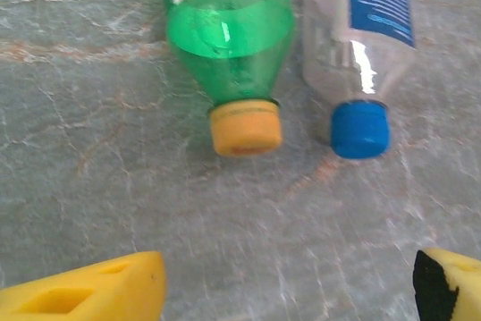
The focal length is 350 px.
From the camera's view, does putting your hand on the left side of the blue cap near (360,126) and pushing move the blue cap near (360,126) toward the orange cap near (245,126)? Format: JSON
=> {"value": "no"}
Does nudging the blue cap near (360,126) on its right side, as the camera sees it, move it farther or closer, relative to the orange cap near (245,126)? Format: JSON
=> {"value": "closer"}
